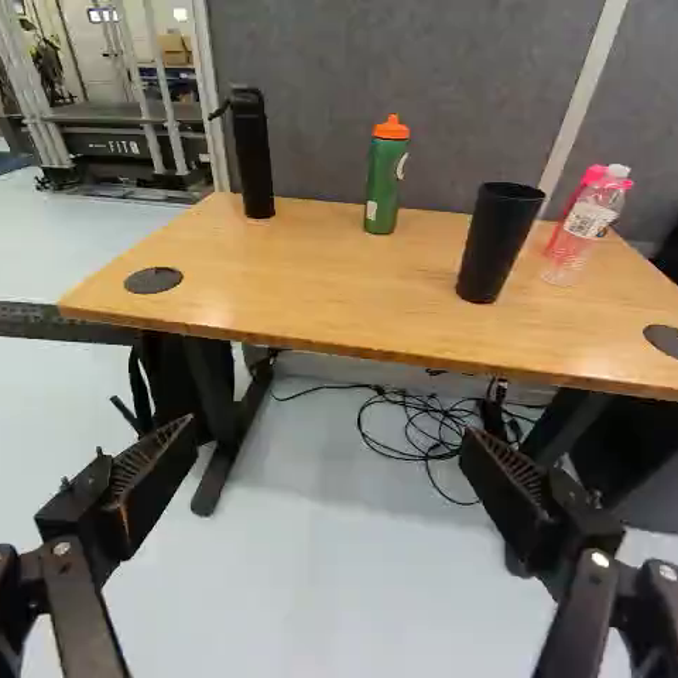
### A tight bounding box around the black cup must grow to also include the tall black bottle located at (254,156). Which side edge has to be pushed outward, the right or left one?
left

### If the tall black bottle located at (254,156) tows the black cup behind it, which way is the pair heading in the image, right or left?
left

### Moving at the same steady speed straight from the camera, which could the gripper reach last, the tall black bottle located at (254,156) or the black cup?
the tall black bottle

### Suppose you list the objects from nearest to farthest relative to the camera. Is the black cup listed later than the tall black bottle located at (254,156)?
no

